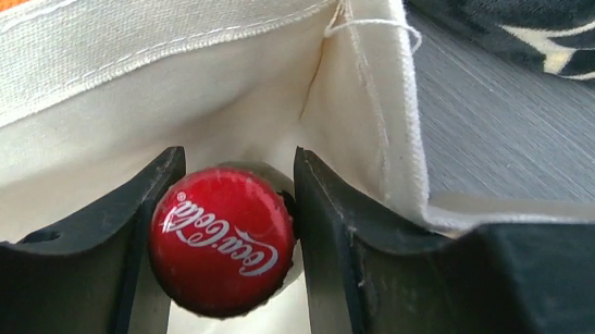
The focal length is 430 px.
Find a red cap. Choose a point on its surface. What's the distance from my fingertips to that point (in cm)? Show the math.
Where the fingertips would meet: pixel (239, 158), depth ~ 14.9 cm
Red cap: pixel (222, 242), depth ~ 7.7 cm
Ahead = object depth - fingertip depth = 7.7 - 14.9 = -7.2 cm
Right of the fingertips ~ -0.2 cm
Down from the fingertips ~ 0.7 cm
Straight-line distance = sqrt(ahead**2 + right**2 + down**2) = sqrt((-7.2)**2 + (-0.2)**2 + 0.7**2) = 7.2 cm
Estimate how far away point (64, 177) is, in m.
0.136
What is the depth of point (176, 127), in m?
0.136
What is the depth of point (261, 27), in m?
0.107
